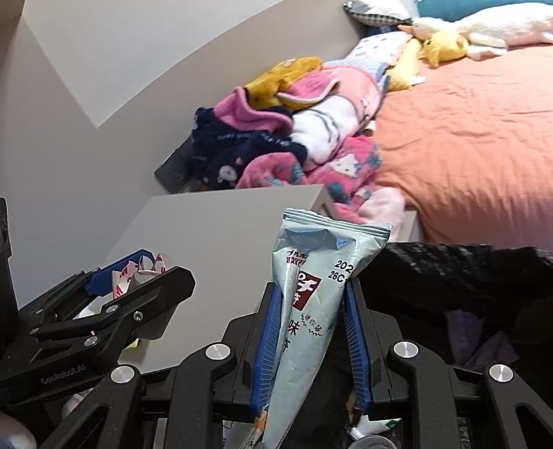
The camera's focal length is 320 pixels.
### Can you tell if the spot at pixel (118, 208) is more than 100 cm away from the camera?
No

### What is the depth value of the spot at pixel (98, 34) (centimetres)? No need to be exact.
Roughly 57 cm.

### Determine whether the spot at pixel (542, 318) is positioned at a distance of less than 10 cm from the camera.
No

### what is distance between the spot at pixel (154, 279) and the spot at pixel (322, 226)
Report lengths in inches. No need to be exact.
I get 4 in.

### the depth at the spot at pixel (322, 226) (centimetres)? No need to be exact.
13 cm, roughly.

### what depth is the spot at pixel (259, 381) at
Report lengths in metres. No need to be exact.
The spot at pixel (259, 381) sits about 0.08 m away.

